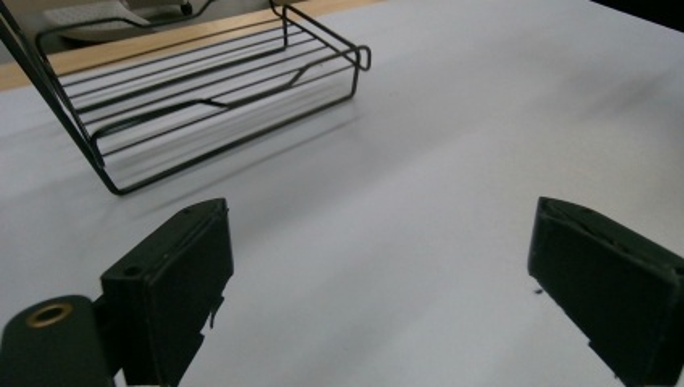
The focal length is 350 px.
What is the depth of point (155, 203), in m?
0.21
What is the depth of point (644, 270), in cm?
6.2
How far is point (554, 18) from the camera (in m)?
0.46
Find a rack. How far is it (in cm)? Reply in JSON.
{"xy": [176, 102], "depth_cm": 28.4}
